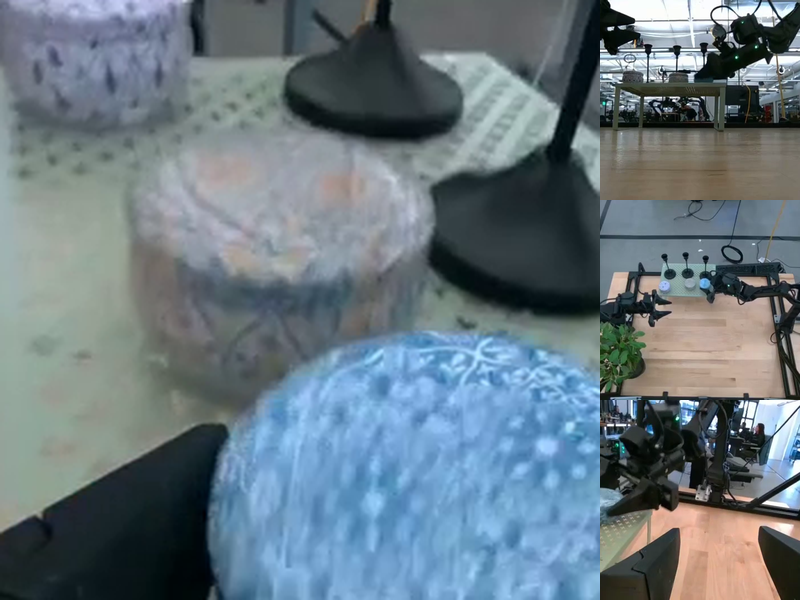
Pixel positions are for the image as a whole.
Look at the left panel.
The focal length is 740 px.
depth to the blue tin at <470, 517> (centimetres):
7.9
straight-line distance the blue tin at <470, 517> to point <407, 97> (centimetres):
20.6
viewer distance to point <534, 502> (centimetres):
8.0
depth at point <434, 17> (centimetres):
355.6
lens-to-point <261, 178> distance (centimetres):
15.1
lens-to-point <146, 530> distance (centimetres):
7.9
